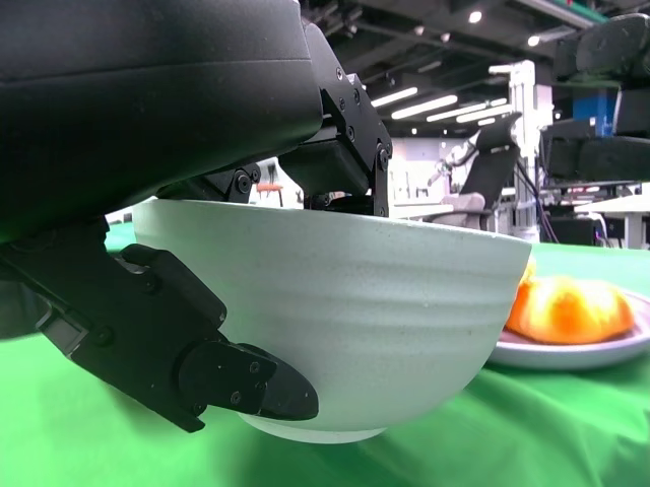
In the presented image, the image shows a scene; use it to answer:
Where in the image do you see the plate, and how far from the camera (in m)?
(578, 350), 0.267 m

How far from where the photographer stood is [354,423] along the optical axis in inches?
5.99

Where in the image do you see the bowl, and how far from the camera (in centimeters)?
(345, 325), 10.2 centimeters

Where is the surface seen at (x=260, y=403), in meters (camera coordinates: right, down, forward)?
(-0.016, 0.036, 0.088)

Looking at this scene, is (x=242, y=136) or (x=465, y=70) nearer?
(x=242, y=136)

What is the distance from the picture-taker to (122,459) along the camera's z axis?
0.769 feet

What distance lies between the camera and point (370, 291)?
99 mm

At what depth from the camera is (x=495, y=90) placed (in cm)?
650.9

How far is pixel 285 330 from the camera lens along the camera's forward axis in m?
0.103

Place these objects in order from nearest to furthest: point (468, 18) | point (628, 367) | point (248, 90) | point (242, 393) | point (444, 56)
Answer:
point (248, 90) → point (242, 393) → point (628, 367) → point (468, 18) → point (444, 56)

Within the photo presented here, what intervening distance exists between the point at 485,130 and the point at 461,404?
2272mm

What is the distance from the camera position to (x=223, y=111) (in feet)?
0.192

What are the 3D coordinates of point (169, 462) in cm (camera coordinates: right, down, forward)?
(-9.5, 12.7, 22.7)

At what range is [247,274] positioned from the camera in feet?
0.324

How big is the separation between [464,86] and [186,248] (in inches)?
283.28

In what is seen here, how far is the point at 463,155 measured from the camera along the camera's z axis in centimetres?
240.8

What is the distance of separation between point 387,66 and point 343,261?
22.409 feet

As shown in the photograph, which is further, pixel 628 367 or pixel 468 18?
pixel 468 18
